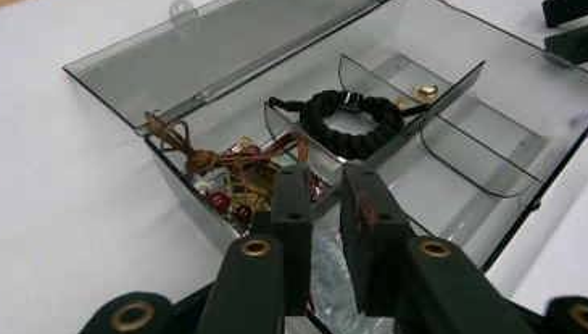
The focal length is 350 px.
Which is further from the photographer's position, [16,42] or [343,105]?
[16,42]

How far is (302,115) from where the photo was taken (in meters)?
0.19

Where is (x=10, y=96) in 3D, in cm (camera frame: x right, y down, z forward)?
(-17.1, -4.3, 20.8)

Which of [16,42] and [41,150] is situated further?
[16,42]

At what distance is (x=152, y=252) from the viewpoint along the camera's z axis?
15.6 centimetres

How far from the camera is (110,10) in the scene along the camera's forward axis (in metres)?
0.26

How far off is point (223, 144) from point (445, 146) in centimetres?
12.2

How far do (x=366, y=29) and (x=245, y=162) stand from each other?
0.367 feet

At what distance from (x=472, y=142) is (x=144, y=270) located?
184 millimetres

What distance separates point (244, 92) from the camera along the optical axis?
164mm

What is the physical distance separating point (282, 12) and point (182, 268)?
8.10 inches

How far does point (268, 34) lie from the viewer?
253 mm

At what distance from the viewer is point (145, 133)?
13.9cm

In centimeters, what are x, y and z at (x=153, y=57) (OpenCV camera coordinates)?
(-9.4, -7.3, 23.4)

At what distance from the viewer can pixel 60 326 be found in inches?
5.37

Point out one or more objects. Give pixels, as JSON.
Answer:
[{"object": "black braided bracelet", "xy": [347, 121]}, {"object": "clear box", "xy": [513, 70]}]

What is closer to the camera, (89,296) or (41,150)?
(89,296)

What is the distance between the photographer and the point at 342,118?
0.673 ft
